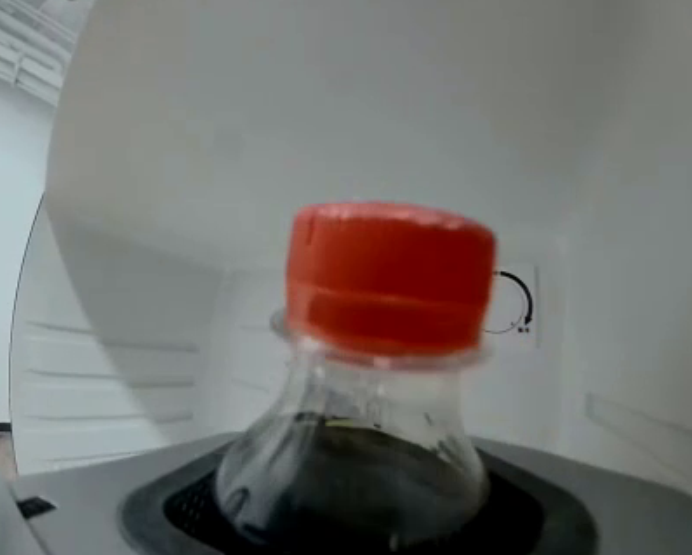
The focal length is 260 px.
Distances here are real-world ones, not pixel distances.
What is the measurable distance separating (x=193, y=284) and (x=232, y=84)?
24.6cm

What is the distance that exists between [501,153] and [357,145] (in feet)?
0.19

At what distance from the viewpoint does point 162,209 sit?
0.17 meters

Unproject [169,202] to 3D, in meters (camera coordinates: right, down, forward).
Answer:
(-0.119, -0.053, 0.159)

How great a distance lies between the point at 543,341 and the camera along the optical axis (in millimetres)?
130

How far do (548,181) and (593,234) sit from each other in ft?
0.14

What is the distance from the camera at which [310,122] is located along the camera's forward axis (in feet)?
0.31

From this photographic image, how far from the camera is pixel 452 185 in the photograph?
119mm

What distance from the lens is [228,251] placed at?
23.9 cm

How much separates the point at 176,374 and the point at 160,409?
1.62 inches

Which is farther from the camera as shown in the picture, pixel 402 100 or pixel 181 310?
pixel 181 310

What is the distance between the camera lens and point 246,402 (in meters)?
0.23

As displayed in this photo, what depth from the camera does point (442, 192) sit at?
0.12m

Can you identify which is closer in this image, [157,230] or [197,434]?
[157,230]

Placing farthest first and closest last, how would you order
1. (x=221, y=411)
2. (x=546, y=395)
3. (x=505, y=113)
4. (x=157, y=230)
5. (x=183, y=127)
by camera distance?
(x=221, y=411) > (x=157, y=230) > (x=546, y=395) > (x=183, y=127) > (x=505, y=113)

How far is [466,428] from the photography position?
0.452 ft

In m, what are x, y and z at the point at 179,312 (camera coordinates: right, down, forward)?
(-0.181, 0.034, 0.258)

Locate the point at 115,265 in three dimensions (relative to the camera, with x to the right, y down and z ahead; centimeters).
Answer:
(-21.7, -1.7, 20.5)

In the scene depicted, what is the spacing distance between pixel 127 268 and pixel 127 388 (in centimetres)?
11.7

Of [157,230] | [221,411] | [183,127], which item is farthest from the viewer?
[221,411]

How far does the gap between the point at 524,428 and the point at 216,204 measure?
23.6 cm

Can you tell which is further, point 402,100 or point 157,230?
point 157,230

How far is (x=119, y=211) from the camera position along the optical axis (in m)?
0.17
